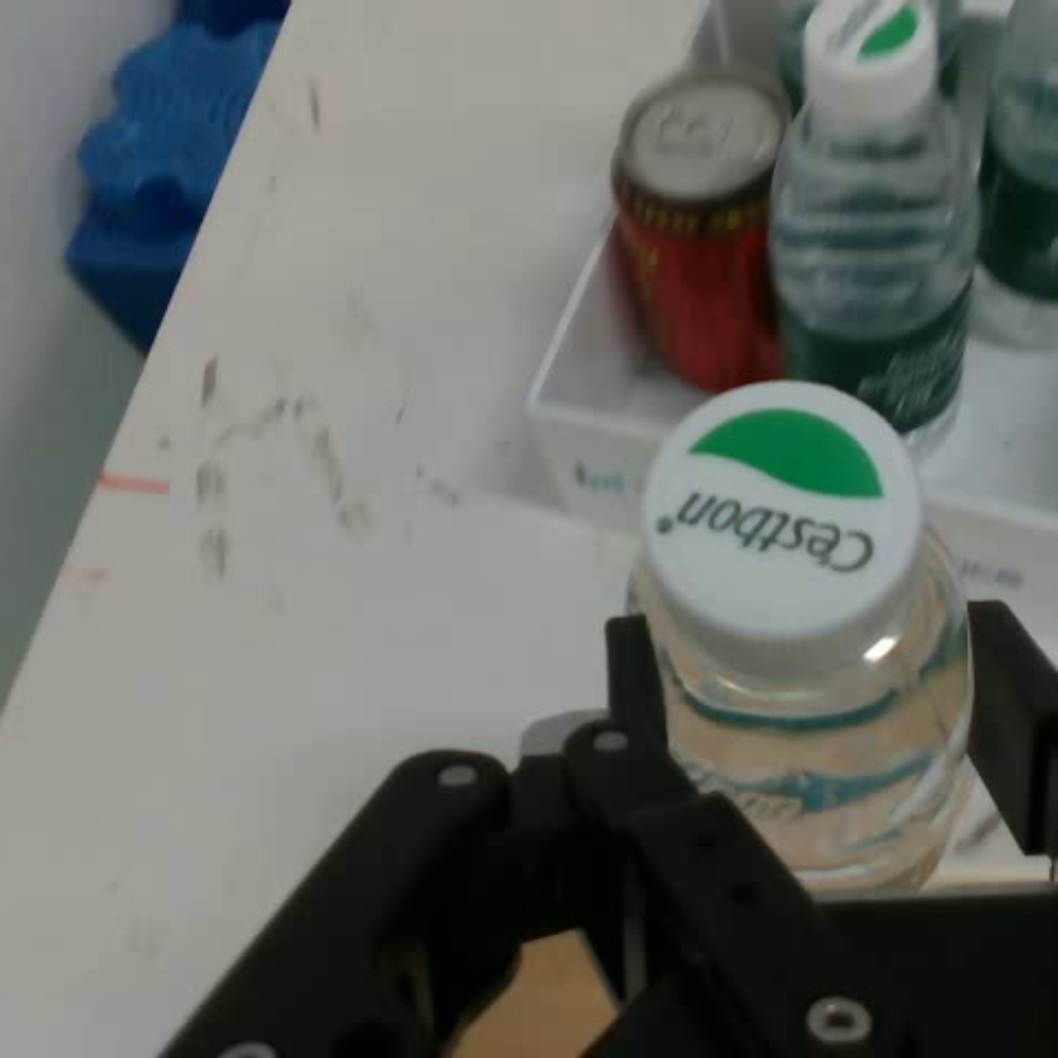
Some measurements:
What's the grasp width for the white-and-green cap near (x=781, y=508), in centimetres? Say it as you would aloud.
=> Three centimetres.
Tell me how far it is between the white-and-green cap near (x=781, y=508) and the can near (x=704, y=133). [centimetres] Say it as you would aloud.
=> Twenty-eight centimetres.
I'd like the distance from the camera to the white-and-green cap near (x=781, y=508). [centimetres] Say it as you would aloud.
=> Sixteen centimetres.
